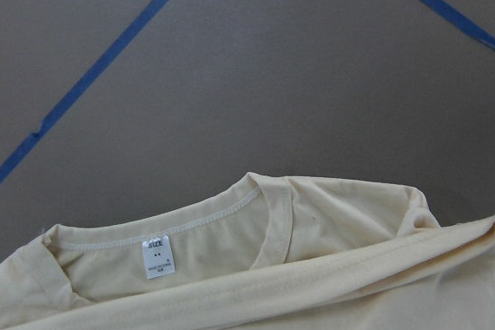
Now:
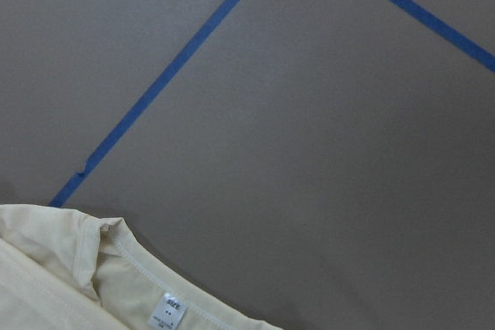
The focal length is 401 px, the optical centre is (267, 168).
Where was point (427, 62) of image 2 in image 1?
[401, 24]
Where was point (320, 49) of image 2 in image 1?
[291, 9]
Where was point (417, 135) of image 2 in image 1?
[387, 99]
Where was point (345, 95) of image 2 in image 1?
[315, 57]
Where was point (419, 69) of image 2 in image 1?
[391, 30]
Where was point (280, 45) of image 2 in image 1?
[249, 3]
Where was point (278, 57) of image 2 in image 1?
[247, 16]
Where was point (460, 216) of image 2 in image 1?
[429, 182]
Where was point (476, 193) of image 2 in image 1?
[445, 159]
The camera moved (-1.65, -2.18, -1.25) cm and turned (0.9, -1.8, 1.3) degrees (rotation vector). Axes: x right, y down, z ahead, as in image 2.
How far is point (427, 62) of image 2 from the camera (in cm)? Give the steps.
Match in image 1: (401, 24)
Lens distortion: small
Without the rotation = (401, 24) rotated by (-0.9, 1.8, -1.3) degrees = (411, 26)
Disparity in y = 26 − 62 = -36 px
Pixels from centre = 26 − 168 = -142 px
Depth = (focal length × move down − pixels from centre × move ahead) ÷ disparity = (401 × (-2.18) − (-142) × (-1.25)) ÷ (-36) = (-874.18 − 177.5) ÷ (-36) = -1051.68 ÷ (-36) = 29.2 cm
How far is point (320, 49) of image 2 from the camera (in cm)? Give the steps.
Match in image 1: (291, 9)
Lens distortion: small
Without the rotation = (291, 9) rotated by (-0.9, 1.8, -1.3) degrees = (300, 15)
Disparity in y = 15 − 49 = -34 px
Pixels from centre = 15 − 168 = -153 px
Depth = (focal length × move down − pixels from centre × move ahead) ÷ disparity = (401 × (-2.18) − (-153) × (-1.25)) ÷ (-34) = (-874.18 − 191.25) ÷ (-34) = -1065.43 ÷ (-34) = 31.3 cm
